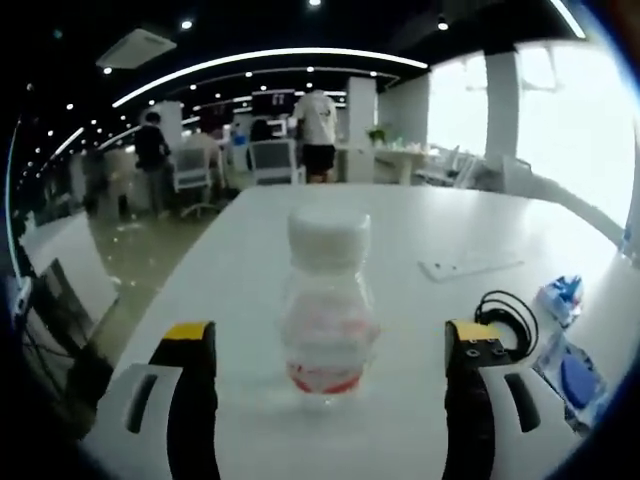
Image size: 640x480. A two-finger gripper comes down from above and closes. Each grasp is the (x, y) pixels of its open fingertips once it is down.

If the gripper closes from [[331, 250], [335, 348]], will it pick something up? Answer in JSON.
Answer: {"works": true}

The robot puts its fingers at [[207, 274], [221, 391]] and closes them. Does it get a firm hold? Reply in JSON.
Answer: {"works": false, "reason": "misses"}

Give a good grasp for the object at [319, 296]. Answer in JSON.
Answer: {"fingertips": [[267, 284], [386, 296]]}

